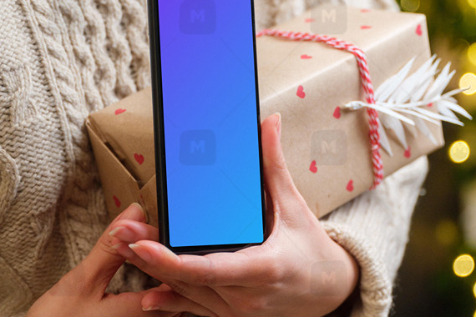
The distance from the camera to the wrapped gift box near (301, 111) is 58.5 centimetres.
